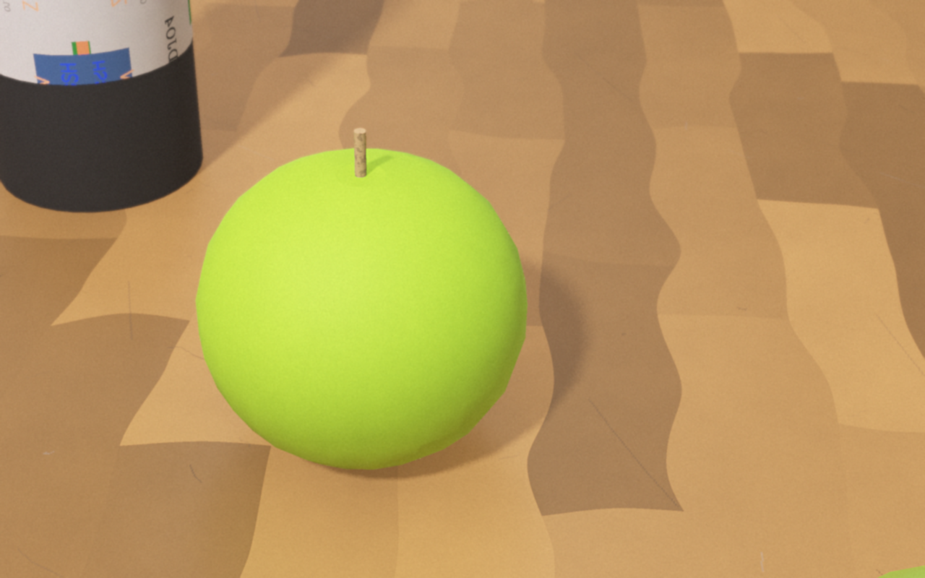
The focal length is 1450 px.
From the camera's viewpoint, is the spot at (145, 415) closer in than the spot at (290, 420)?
nope
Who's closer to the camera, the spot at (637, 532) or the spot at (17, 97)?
the spot at (637, 532)
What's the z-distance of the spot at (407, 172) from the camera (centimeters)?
30.2 centimeters
